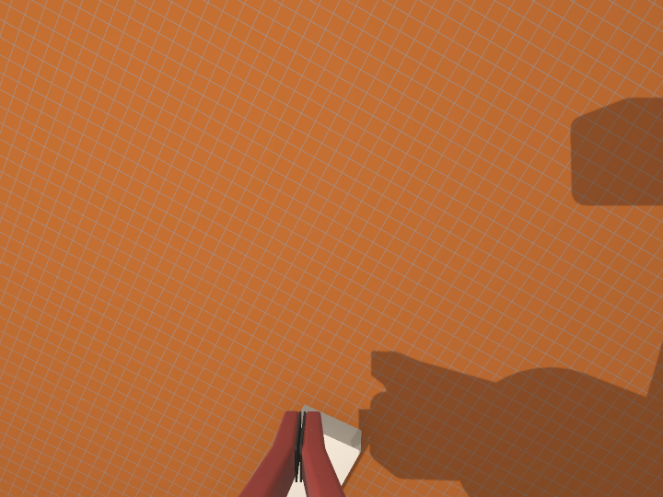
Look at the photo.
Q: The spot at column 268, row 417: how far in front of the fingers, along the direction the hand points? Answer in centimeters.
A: I'd say 10.8 centimeters.
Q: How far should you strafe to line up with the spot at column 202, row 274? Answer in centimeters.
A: About 6.2 centimeters to the left.
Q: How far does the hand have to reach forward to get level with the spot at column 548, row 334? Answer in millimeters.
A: 96 millimeters from the fingertips.
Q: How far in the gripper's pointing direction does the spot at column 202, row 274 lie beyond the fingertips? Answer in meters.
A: 0.107 meters ahead.
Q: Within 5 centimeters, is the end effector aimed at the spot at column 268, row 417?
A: No.
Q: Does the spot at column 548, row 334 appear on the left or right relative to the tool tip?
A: Right, that's it.
